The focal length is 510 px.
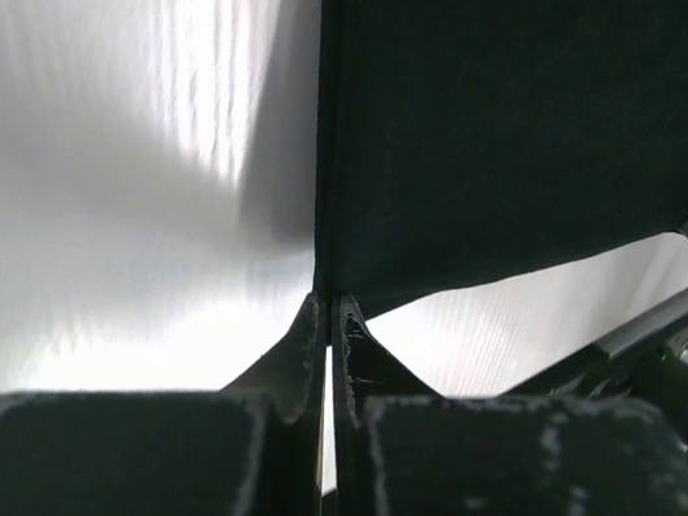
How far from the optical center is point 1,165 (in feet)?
0.325

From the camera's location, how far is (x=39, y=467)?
3.1 cm

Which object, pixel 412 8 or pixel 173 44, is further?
pixel 412 8

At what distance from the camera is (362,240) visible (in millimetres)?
168

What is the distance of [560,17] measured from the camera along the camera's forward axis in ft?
0.551

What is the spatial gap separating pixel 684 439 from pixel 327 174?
0.430 meters

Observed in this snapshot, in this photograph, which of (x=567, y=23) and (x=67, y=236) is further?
(x=567, y=23)

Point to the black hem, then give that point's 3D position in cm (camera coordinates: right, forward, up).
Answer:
(513, 114), at (6.1, 18.0, 5.2)

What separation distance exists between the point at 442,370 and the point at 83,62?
0.219m

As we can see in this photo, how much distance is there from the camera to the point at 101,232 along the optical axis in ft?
0.390

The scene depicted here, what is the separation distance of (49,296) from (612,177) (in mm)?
233

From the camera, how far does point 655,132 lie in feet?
0.763

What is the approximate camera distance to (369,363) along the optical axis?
93 millimetres

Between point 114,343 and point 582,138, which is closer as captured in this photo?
point 114,343

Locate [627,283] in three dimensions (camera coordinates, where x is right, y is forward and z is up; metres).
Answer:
(0.204, 0.363, -0.018)

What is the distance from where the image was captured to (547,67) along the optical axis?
17.7 cm

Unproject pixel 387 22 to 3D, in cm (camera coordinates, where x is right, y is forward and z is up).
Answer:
(1.2, 13.6, 6.5)

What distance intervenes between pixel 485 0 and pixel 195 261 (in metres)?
0.115
